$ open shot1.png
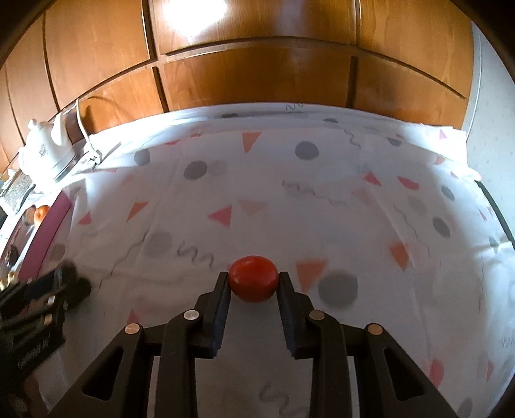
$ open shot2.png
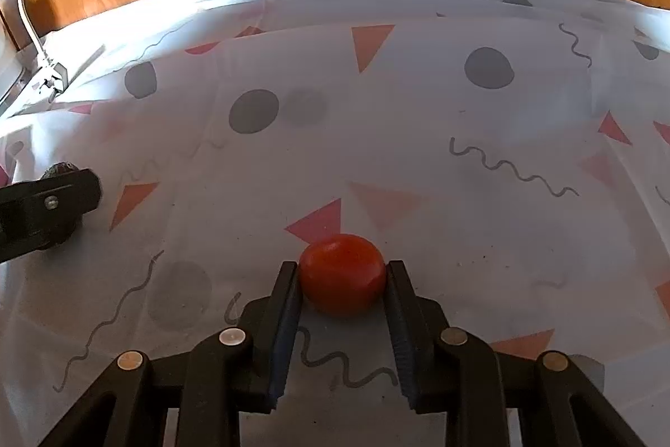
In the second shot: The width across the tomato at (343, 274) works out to 1.1 in.
